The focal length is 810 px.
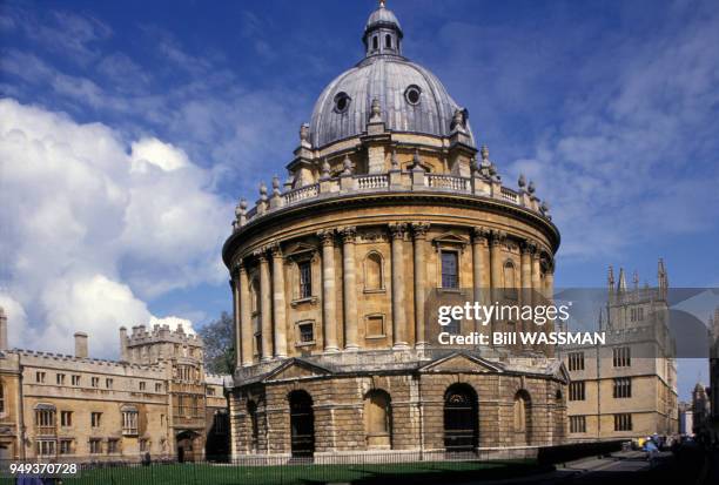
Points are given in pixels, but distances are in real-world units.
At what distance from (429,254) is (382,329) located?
16.6ft

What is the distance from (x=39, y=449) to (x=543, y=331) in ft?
132

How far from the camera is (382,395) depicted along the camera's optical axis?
44.2m

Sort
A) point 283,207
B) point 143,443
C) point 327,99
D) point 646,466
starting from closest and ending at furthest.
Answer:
1. point 646,466
2. point 283,207
3. point 327,99
4. point 143,443

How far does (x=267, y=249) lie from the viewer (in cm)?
4975

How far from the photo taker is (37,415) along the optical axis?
64312 mm

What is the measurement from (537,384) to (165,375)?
44.0 meters

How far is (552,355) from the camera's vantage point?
5312cm

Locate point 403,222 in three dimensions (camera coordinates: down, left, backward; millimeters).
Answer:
(-1137, -2508, -45938)

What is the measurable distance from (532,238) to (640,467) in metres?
16.6

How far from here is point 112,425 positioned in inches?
2842

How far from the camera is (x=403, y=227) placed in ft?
151

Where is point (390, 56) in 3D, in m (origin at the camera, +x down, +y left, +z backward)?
(-14.11, -2.37, -61.34)

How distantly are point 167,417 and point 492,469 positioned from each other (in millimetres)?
52992

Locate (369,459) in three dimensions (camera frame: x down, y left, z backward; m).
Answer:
(11.46, -0.53, -42.56)

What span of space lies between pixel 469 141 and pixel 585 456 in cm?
2197

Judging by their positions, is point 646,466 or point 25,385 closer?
point 646,466

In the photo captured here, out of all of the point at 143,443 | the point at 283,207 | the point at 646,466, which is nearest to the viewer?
the point at 646,466

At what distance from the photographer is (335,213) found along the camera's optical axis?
46.8m

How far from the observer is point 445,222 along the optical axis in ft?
152

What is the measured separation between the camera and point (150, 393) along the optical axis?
77438mm

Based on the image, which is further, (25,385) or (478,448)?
(25,385)

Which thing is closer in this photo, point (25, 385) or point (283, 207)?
point (283, 207)
